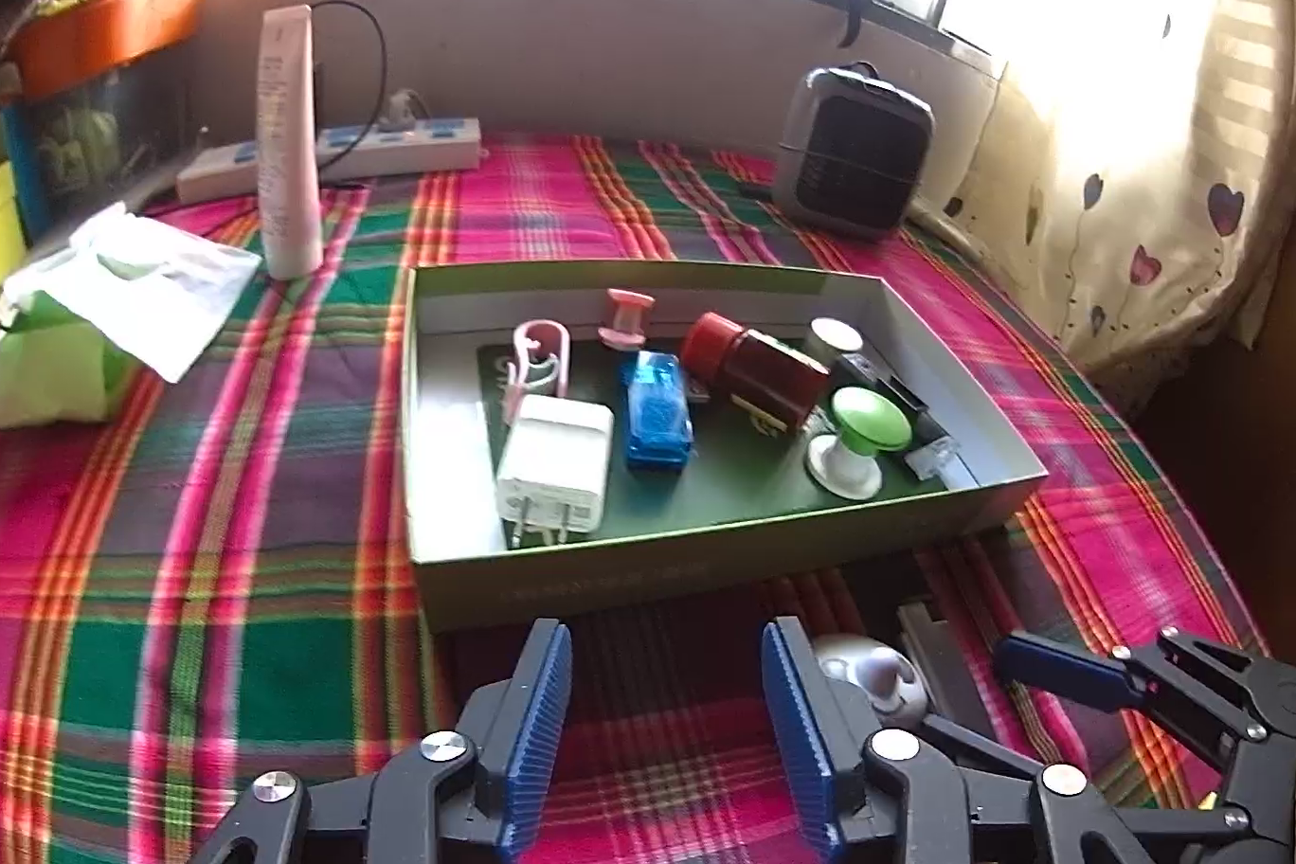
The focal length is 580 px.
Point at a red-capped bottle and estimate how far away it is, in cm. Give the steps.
Pixel: (755, 372)
Edges: (690, 327), (814, 411)
Apparent size = sqrt((814 - 690)^2 + (411 - 327)^2) = 150 px
Real size: about 5.9 cm
Distance = focal length * real size / apparent size = 580 * 5.9 / 150 = 22.8 cm
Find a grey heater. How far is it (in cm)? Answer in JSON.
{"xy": [855, 157], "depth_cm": 37.9}
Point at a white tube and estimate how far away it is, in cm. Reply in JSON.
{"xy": [286, 143], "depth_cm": 19.8}
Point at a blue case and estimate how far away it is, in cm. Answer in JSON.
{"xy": [658, 410], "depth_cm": 20.8}
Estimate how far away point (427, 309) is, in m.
0.23
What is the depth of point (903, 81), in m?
0.50
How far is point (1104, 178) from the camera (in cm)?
44.0
